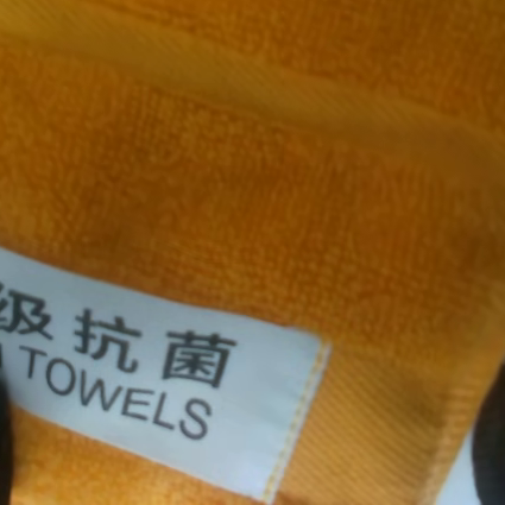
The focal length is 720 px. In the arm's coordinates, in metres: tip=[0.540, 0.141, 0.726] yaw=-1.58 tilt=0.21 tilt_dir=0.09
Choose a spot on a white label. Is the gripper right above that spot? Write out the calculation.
White label: pixel (67, 364)
Spot straight below the gripper: (234, 399)
Gap right in the picture ≈ -0.024 m
Gap up in the picture ≈ 0.014 m
Picture right, in the arm's axes = (cos(yaw), sin(yaw)) = (cos(-1.58), sin(-1.58)) = (-0.009, -1.000)
Picture up, in the arm's axes = (-sin(yaw), cos(yaw)) = (1.000, -0.009)
Move = gap right × picture right + gap up × picture up = -0.024 × (-0.009, -1.000) + 0.014 × (1.000, -0.009) = (0.014, 0.024) m
Goal = tip + move = (0.540, 0.141) + (0.014, 0.024) = (0.554, 0.165) m
Length of the move = √(0.014² + 0.024²) = 0.028 m
Lined up (within 0.02 m)? 0.028 ≥ 0.02, so no
